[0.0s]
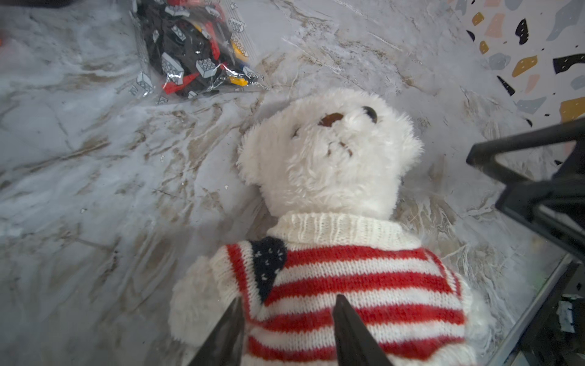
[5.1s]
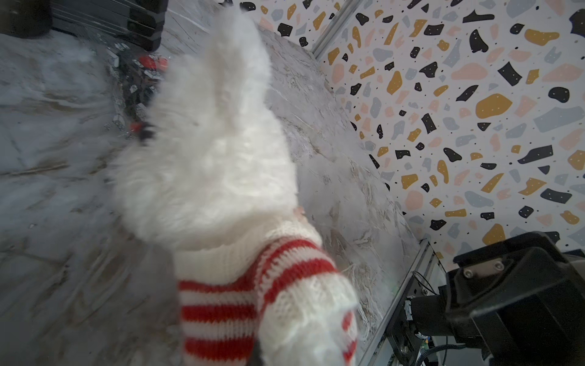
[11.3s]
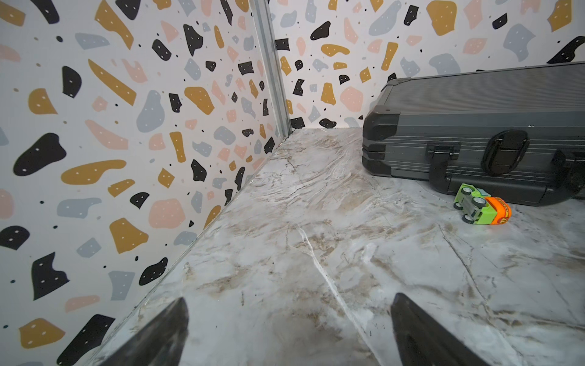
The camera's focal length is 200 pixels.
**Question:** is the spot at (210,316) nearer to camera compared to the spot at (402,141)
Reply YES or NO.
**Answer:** YES

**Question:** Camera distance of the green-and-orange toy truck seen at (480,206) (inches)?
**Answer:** 9.2

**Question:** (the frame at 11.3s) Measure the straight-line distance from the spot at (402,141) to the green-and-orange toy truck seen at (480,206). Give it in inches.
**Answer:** 4.6

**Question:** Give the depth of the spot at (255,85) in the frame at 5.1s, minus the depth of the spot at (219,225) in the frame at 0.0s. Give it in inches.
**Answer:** -3.0

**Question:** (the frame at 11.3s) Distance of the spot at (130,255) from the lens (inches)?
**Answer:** 12.1

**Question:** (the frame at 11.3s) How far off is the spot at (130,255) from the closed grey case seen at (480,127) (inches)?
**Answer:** 19.5

